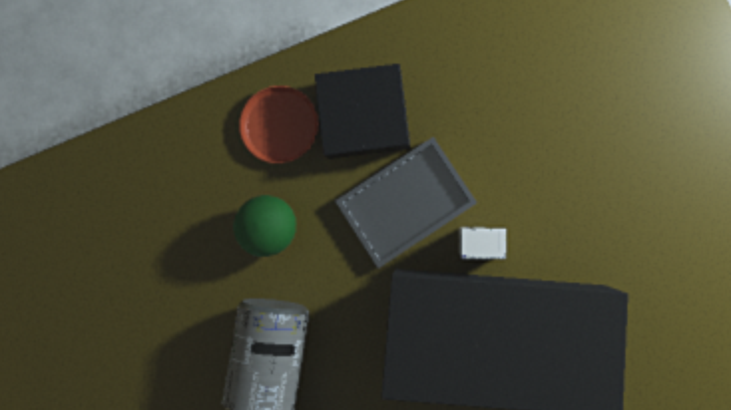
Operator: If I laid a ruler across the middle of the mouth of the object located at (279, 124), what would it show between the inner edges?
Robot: 0.09 m.
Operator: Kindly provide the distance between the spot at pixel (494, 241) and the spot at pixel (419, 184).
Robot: 0.12 m.
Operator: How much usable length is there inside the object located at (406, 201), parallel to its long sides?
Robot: 0.12 m.
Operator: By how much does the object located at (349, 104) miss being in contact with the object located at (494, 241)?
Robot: 0.11 m.
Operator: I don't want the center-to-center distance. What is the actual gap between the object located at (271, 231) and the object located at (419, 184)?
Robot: 0.05 m.
